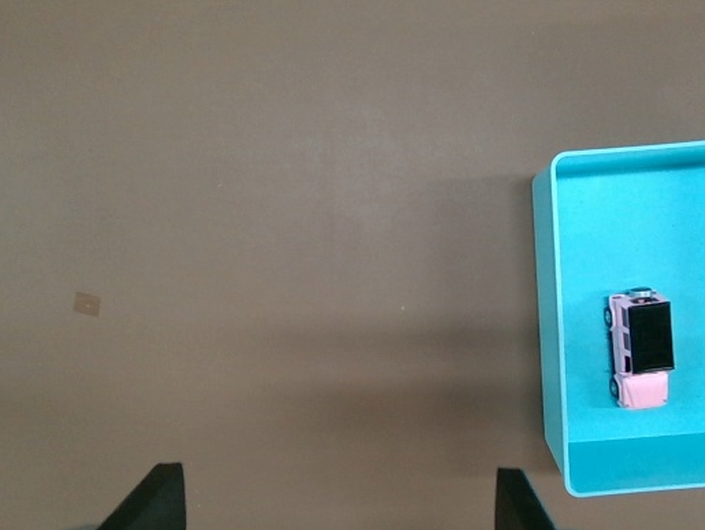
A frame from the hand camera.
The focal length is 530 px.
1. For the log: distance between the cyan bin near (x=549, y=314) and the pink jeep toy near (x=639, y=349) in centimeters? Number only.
10.0
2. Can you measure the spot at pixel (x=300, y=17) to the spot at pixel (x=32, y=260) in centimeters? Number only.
39.6
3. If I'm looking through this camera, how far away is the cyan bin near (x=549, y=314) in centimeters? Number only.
51.2
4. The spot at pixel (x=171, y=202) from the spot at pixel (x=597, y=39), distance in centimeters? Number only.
48.2
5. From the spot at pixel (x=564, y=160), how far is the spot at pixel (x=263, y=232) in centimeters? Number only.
31.4
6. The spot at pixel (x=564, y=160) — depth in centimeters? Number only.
48.0
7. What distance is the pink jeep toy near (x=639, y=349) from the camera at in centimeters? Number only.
51.2
